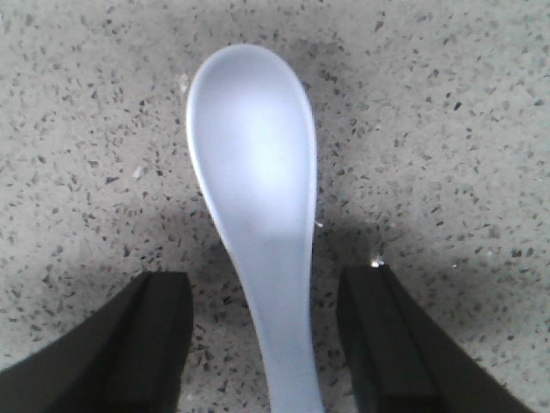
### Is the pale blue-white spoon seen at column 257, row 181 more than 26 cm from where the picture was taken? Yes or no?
No

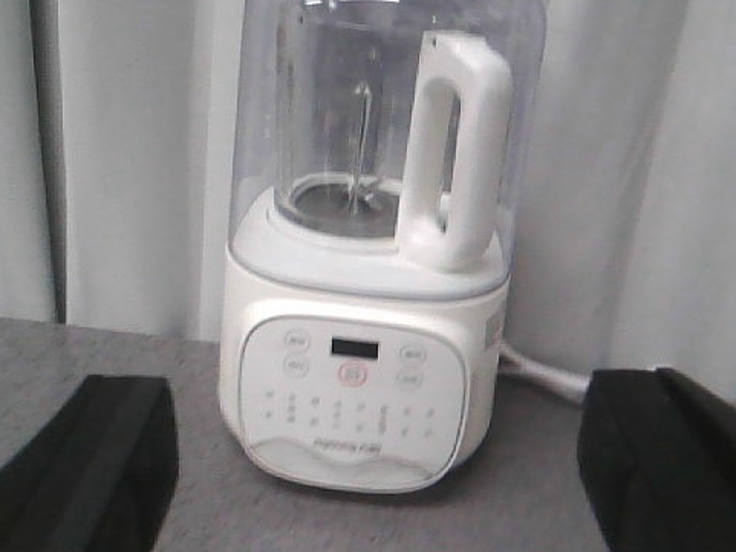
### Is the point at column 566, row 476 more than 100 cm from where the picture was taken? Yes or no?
No

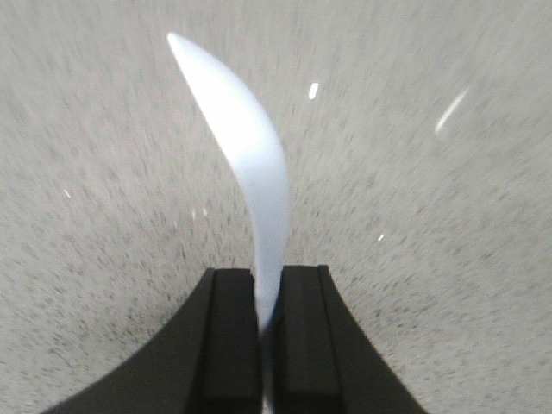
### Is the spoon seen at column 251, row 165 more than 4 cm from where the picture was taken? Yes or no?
Yes

